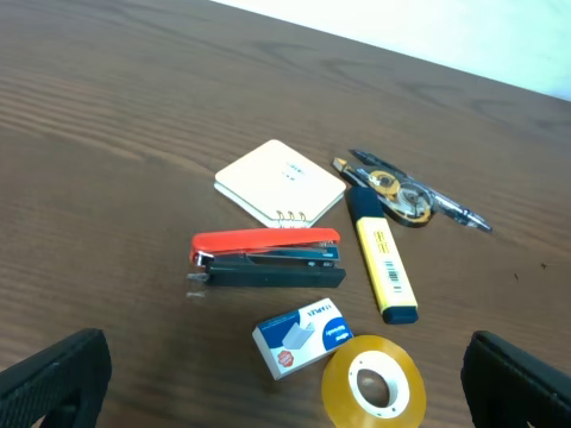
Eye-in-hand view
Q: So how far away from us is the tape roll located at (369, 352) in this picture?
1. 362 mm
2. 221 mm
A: 2
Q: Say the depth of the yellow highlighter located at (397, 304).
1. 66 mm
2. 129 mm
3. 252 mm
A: 3
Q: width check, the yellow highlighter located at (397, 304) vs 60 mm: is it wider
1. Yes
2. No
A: 2
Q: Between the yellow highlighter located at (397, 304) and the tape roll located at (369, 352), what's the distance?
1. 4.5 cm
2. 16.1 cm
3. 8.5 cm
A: 1
